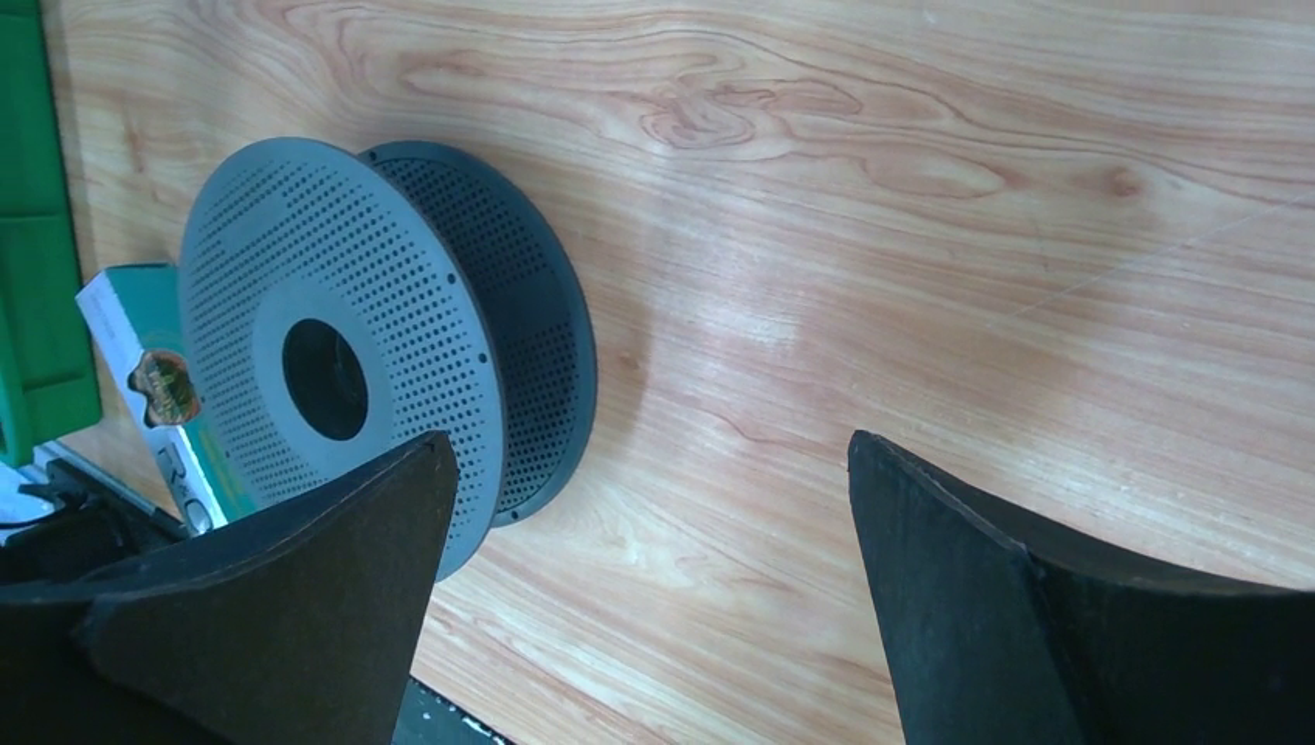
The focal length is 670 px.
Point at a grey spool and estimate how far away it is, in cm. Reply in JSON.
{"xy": [495, 232], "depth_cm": 29.9}
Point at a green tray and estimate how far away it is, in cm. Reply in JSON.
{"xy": [47, 373], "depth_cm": 48.4}
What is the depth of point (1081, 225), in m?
0.20
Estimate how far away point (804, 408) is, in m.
0.26
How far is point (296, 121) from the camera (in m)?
0.34
